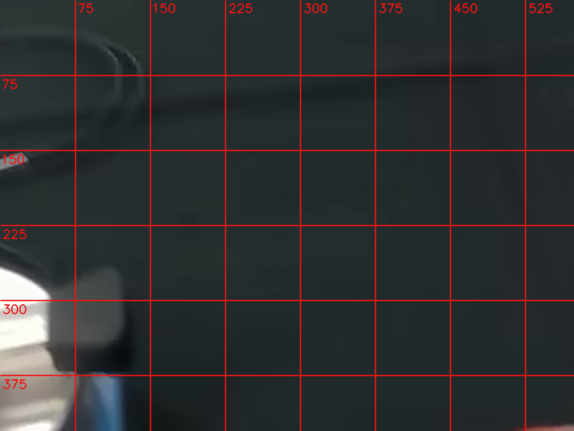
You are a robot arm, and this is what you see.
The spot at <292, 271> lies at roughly 63 centimeters from the camera.
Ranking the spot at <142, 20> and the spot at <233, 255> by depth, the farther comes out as the spot at <142, 20>.
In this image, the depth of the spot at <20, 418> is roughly 47 centimeters.
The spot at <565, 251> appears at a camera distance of 62 centimeters.
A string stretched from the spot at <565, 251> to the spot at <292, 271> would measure 14 centimeters.
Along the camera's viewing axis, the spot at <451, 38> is 76 centimeters out.
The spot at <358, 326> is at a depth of 60 centimeters.
